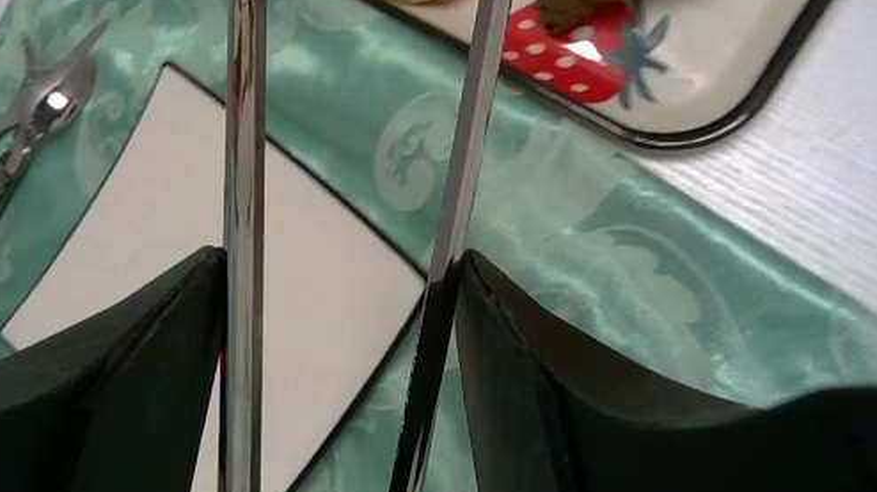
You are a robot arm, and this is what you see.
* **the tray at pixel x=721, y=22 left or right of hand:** right
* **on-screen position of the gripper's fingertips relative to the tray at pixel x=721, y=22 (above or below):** below
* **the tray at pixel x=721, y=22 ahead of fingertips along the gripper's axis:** 0.174 meters
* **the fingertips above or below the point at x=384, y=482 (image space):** above
